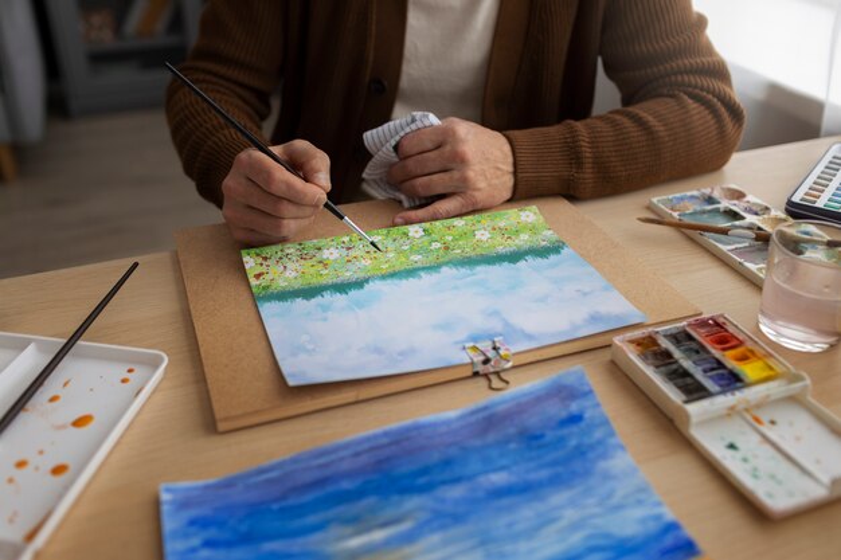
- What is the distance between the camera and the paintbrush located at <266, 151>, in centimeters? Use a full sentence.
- In this image, the depth of the paintbrush located at <266, 151> is roughly 92.1cm.
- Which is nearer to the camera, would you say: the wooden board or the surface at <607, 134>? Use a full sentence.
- For the wooden board versus the surface at <607, 134>, closer to the camera is the wooden board.
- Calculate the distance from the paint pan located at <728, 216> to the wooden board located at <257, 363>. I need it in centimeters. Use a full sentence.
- In the real scene, the paint pan located at <728, 216> and the wooden board located at <257, 363> are separated by 43.3cm, point to point.
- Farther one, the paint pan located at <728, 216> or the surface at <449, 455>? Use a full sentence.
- As for the paint pan located at <728, 216> and the surface at <449, 455>, the farther away is the paint pan located at <728, 216>.
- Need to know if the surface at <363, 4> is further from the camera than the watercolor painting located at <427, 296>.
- yes
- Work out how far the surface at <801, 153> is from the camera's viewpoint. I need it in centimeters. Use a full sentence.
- The distance between the lens and the surface at <801, 153> is 110.6cm.
